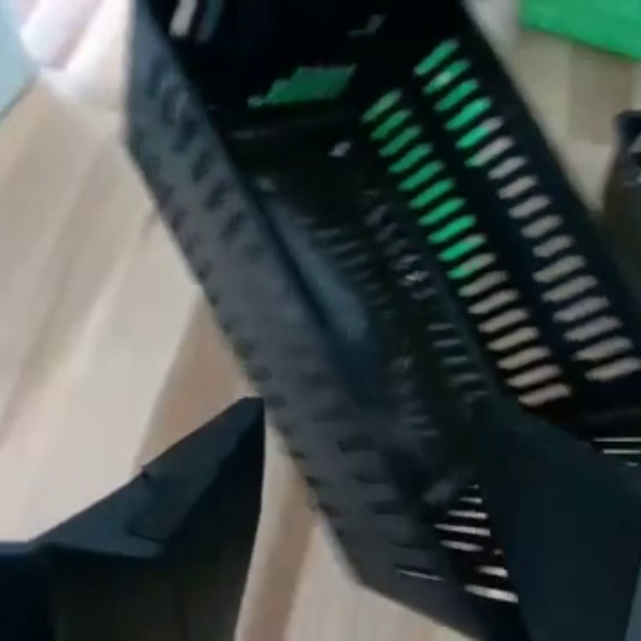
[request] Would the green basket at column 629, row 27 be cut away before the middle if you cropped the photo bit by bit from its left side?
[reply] No.
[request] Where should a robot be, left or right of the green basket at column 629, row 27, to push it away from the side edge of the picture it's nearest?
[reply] Right.
